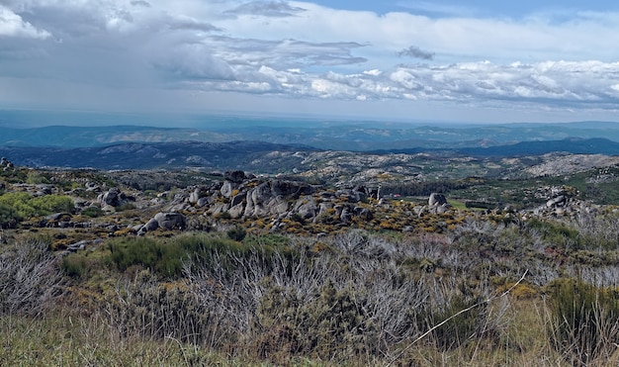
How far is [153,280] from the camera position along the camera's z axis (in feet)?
24.5

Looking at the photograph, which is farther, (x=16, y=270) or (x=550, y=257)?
(x=550, y=257)

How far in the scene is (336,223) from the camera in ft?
88.6

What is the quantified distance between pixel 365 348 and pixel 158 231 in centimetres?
1874

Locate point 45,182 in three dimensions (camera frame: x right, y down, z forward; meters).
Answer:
(-27.31, -0.10, 47.19)

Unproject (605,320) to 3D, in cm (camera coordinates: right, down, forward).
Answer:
(350, 161, 539)

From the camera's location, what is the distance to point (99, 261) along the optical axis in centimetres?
1214

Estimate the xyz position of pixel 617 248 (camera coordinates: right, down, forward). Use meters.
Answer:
(15.25, 3.23, 22.55)

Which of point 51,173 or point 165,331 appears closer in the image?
point 165,331

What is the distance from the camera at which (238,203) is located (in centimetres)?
3161

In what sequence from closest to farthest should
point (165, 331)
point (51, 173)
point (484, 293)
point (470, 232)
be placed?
point (165, 331)
point (484, 293)
point (470, 232)
point (51, 173)

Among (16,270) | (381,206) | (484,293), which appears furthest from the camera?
(381,206)

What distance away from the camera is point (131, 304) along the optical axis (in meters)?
5.88

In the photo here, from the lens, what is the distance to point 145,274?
314 inches

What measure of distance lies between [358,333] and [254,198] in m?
26.0

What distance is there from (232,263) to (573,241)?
2025cm

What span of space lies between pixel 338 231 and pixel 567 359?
19118mm

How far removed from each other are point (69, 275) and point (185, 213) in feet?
68.5

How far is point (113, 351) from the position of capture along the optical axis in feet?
13.6

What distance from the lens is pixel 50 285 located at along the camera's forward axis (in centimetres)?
862

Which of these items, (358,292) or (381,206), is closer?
(358,292)

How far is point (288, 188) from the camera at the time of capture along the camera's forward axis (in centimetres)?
3250

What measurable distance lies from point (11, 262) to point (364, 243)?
39.9 feet
